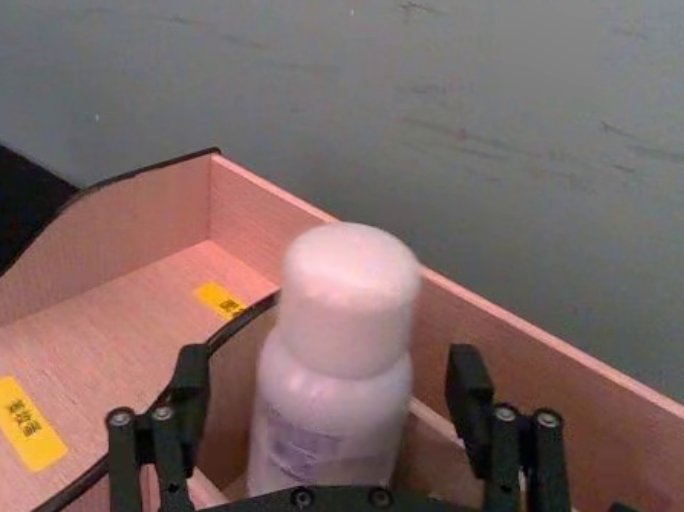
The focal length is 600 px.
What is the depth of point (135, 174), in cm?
29.6
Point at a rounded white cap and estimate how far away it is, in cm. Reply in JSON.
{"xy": [351, 286], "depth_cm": 14.2}
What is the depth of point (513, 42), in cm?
28.3
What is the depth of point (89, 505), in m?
0.192
